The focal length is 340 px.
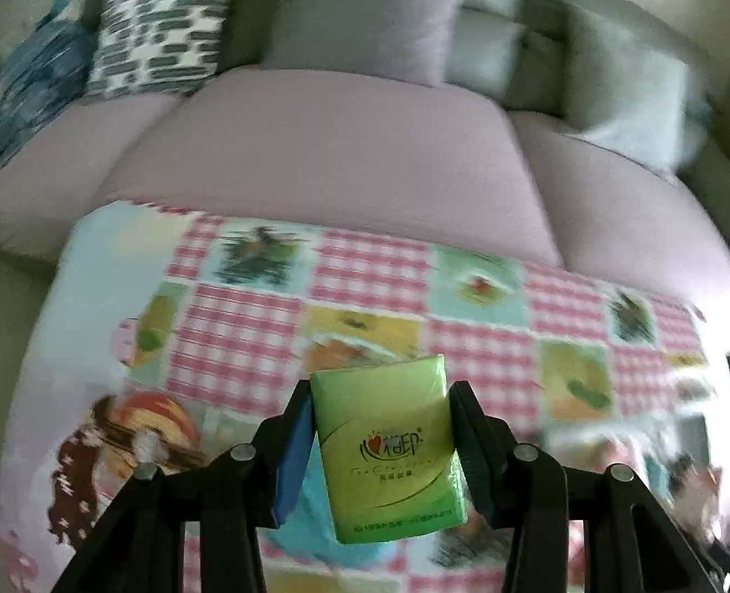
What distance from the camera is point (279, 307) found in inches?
13.11

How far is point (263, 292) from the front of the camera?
13.35 inches

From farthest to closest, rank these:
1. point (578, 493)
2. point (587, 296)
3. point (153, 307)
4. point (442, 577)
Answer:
point (587, 296)
point (153, 307)
point (442, 577)
point (578, 493)

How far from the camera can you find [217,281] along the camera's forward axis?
0.340 meters

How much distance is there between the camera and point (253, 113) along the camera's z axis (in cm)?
53.1

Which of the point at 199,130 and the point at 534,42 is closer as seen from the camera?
the point at 199,130

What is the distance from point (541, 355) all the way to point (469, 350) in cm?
8.8

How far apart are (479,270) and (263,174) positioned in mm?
323

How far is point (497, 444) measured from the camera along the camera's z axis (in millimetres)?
79

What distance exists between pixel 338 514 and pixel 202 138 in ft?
1.939

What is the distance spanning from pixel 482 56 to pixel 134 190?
0.821 meters

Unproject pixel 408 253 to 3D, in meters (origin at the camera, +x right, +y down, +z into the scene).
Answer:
(0.049, -0.049, 0.381)

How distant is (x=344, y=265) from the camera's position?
14.37 inches

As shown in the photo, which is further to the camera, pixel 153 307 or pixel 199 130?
pixel 199 130

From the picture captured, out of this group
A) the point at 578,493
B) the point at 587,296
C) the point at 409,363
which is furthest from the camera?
the point at 587,296

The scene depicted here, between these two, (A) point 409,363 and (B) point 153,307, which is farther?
(B) point 153,307

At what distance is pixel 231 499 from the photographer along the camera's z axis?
0.201 ft

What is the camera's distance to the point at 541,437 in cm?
27.1

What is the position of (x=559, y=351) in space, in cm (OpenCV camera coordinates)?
(21.9, 6.2, 33.4)

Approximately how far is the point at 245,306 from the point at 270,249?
0.248ft

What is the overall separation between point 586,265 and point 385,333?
350 mm

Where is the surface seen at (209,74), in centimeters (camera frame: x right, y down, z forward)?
(-40.6, -56.9, 66.2)

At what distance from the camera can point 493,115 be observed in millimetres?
650
